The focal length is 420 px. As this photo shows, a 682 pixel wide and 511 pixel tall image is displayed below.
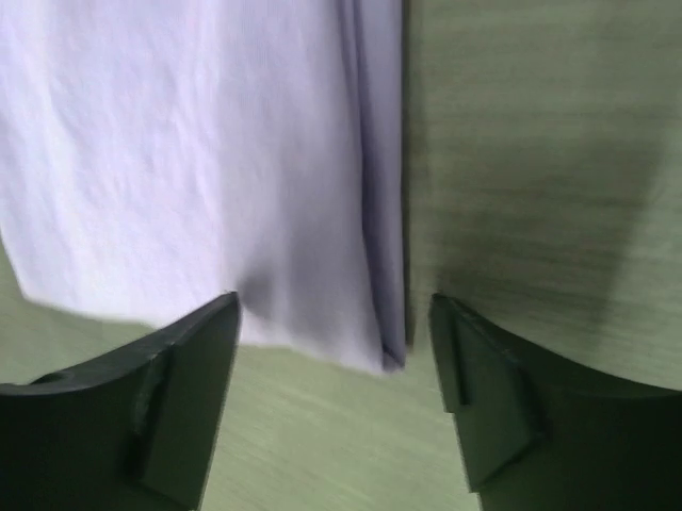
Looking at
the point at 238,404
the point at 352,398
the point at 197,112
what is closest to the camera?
the point at 197,112

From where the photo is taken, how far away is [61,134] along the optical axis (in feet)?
0.638

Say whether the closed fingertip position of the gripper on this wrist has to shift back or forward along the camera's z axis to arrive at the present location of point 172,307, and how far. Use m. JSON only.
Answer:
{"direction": "forward", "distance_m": 0.035}

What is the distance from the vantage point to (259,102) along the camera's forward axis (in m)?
0.131

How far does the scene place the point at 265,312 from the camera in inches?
6.30

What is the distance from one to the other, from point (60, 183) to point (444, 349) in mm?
200

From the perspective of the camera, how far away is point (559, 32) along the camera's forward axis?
10.9 cm

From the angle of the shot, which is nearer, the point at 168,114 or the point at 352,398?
the point at 168,114

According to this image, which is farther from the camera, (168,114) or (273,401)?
(273,401)

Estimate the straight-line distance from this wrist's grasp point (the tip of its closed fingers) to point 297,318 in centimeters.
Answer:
1.6

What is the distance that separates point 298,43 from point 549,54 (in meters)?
0.069

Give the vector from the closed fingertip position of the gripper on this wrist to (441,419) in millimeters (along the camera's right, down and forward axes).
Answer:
(43, 48, 18)

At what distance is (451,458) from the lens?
0.170m

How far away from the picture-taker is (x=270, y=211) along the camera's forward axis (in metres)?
0.143

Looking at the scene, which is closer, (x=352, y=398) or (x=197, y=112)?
(x=197, y=112)

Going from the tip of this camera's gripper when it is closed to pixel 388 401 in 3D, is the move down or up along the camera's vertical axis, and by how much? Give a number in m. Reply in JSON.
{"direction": "down", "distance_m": 0.045}

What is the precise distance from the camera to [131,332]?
0.282m

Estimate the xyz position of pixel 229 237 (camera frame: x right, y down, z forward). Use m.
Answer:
(-0.042, -0.006, 0.156)

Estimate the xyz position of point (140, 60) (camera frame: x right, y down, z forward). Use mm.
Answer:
(-77, -74, 157)

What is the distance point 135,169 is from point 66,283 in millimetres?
102

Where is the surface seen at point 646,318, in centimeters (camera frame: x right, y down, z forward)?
(8.7, 1.8, 11.8)

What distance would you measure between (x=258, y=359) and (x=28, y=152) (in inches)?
6.39

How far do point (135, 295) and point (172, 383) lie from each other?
120 millimetres

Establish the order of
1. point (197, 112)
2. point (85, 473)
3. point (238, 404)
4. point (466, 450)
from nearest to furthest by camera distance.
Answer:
point (85, 473), point (466, 450), point (197, 112), point (238, 404)

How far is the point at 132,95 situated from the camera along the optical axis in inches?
6.45

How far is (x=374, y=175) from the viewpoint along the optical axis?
0.473 ft

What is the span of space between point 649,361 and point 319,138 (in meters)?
0.118
